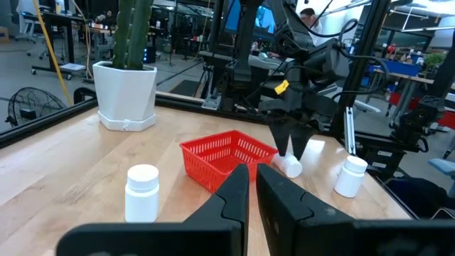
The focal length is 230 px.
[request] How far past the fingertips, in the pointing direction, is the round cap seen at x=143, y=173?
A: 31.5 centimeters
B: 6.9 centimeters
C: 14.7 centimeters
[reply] C
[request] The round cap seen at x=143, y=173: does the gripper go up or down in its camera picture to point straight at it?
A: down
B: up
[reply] A
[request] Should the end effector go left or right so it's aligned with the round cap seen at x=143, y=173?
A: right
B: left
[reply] B
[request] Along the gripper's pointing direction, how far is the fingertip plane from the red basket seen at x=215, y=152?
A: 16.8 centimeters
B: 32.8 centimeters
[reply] B
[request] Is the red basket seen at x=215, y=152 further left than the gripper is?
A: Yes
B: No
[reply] A
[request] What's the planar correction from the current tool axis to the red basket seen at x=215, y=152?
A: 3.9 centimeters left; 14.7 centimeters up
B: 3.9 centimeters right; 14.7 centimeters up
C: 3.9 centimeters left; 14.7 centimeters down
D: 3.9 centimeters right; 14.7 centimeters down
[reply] C
